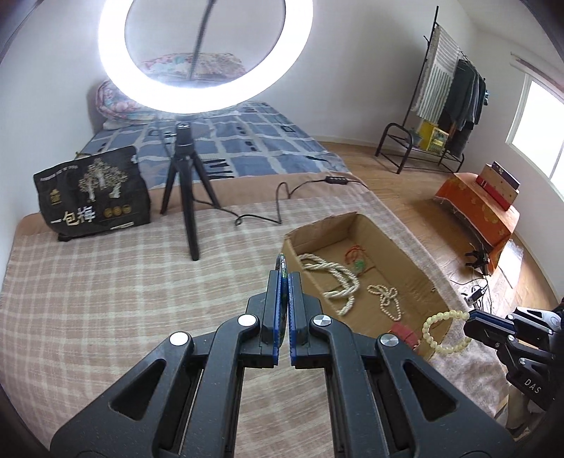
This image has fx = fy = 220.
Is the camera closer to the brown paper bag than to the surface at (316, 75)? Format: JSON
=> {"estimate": null}
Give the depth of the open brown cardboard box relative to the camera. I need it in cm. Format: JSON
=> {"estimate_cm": 30.3}
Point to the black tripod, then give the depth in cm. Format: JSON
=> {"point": [187, 197], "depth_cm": 29.6}
